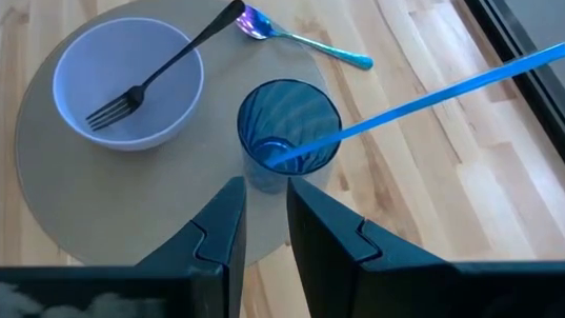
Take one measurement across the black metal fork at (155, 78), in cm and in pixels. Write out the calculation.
Real span ≈ 20.6 cm
Opposite edges: (92, 129), (244, 7)
Span in pixels = √((244 − 92)² + (129 − 7)²) = 195 px
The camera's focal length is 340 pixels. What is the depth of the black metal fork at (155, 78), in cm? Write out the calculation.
Depth = focal length × real span ÷ span in pixels = 340 × 20.6 ÷ 195 = 35.9 cm
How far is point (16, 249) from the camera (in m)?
0.342
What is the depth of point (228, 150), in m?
0.397
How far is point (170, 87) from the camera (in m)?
0.387
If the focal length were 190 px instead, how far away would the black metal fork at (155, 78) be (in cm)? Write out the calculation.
Depth = focal length × real span ÷ span in pixels = 190 × 20.6 ÷ 195 = 20.1 cm
